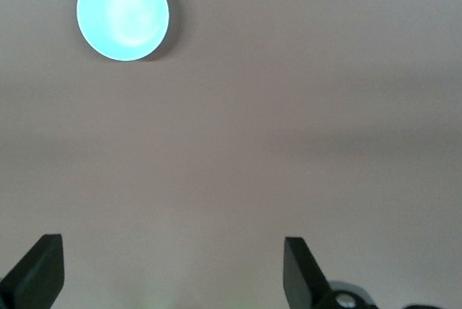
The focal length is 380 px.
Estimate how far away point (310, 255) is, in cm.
13.1
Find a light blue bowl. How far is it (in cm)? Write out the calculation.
Position in the image: (122, 10)
Endpoints: (76, 13), (168, 13)
Apparent size = 168 - 76 = 92 px
Real size: about 12.0 cm
Depth = focal length * real size / apparent size = 380 * 12.0 / 92 = 49.6 cm
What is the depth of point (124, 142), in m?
0.58
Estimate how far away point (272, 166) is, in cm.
58.2
